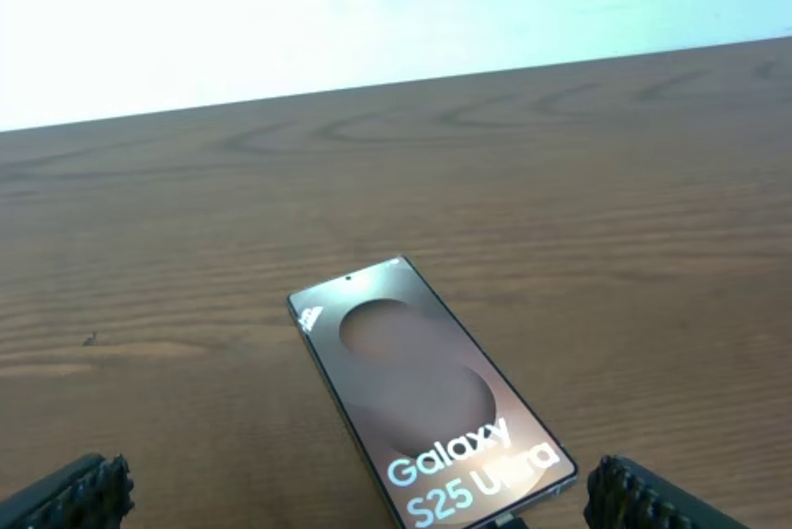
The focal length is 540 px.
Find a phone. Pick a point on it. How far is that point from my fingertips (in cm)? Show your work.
Where the fingertips would meet: pixel (353, 486), depth ~ 9.5 cm
Phone: pixel (465, 455), depth ~ 22.8 cm
Forward = object depth - fingertip depth = 22.8 - 9.5 = 13.3 cm
Right of the fingertips ~ 4.6 cm
Down from the fingertips ~ 3.4 cm
Total distance = sqrt(forward**2 + right**2 + down**2) = sqrt(13.3**2 + 4.6**2 + 3.4**2) = 14.5 cm
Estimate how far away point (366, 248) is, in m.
0.352
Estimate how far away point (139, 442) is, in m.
0.250
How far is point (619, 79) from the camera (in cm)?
54.1
